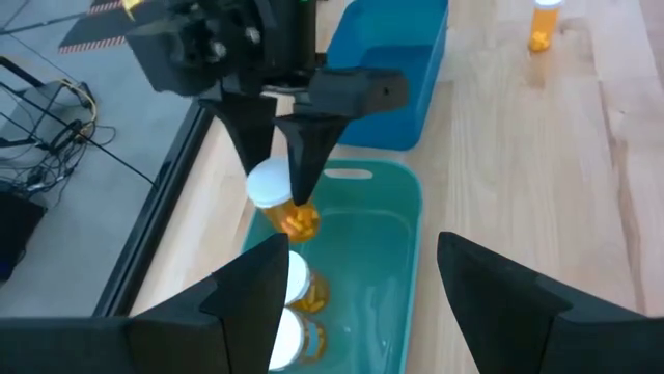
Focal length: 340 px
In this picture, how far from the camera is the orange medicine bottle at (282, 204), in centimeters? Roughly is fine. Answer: Around 24 centimeters
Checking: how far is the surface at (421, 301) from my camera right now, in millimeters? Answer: Around 297 millimeters
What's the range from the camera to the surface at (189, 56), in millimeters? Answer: Around 156 millimeters
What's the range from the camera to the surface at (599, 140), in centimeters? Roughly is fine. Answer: Around 31 centimeters
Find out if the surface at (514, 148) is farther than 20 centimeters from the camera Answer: Yes
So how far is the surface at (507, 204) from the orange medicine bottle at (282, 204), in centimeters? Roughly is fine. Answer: Around 21 centimeters
